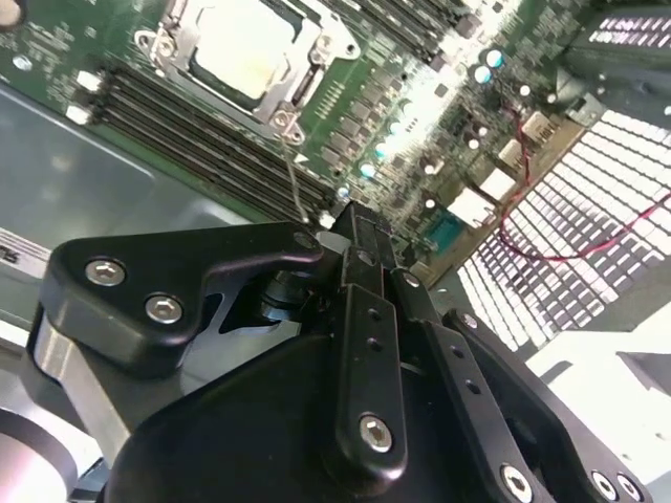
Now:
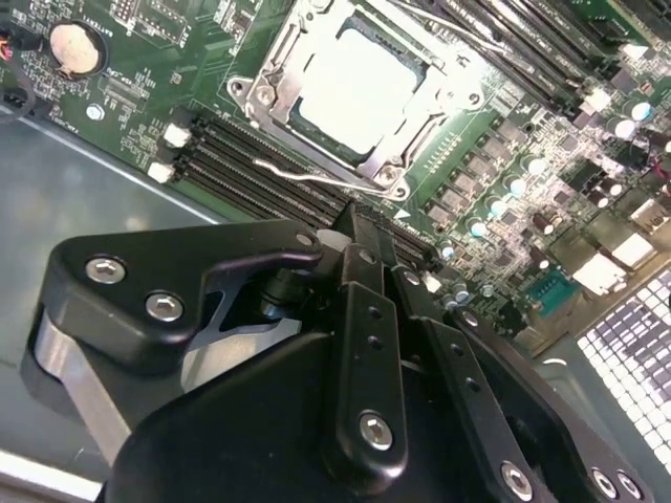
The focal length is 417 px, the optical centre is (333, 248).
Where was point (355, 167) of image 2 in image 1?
[252, 112]
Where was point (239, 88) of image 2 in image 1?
[146, 41]
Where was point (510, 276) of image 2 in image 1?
[407, 218]
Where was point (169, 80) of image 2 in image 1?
[85, 33]
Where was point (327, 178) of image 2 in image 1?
[230, 124]
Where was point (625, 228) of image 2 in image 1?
[494, 168]
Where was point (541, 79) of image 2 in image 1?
[408, 31]
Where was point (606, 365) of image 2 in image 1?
[474, 288]
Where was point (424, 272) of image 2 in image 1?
[322, 212]
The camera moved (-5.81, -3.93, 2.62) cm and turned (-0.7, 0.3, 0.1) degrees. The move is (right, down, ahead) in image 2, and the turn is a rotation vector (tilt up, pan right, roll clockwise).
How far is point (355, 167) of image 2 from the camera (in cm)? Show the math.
In image 1: (252, 112)
Lens distortion: small
Without the rotation = (252, 112) rotated by (0.7, -0.3, -0.1) degrees = (249, 106)
Disparity in x = 249 − 355 = -106 px
Pixels from centre = 249 − 333 = -84 px
Depth = (focal length × move right − pixels from centre × move ahead) ÷ disparity = (417 × (-5.81) − (-84) × 2.62) ÷ (-106) = (-2422.77 − (-220.08)) ÷ (-106) = -2202.69 ÷ (-106) = 20.8 cm
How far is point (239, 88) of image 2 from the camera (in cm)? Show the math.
In image 1: (146, 41)
Lens distortion: small
Without the rotation = (146, 41) rotated by (0.7, -0.3, -0.1) degrees = (142, 34)
Disparity in x = 142 − 239 = -97 px
Pixels from centre = 142 − 333 = -191 px
Depth = (focal length × move right − pixels from centre × move ahead) ÷ disparity = (417 × (-5.81) − (-191) × 2.62) ÷ (-97) = (-2422.77 − (-500.42)) ÷ (-97) = -1922.35 ÷ (-97) = 19.8 cm
